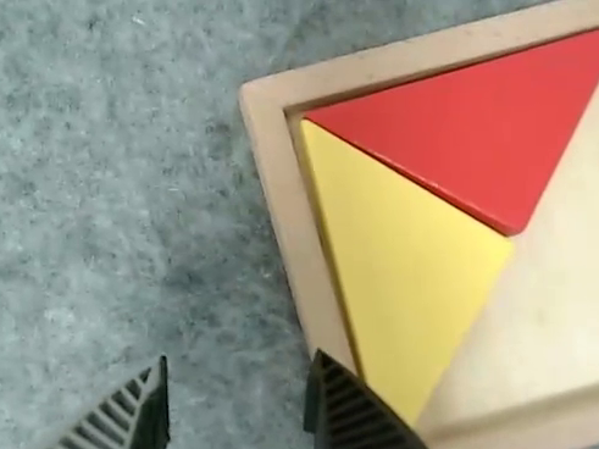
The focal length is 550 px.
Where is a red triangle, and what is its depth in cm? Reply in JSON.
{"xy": [481, 132], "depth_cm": 14.6}
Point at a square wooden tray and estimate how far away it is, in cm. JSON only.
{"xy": [488, 425], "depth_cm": 14.6}
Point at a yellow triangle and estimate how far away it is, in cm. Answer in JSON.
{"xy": [419, 264], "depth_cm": 14.3}
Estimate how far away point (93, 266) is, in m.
0.15
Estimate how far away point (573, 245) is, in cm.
14.7
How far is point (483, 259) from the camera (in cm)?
14.3
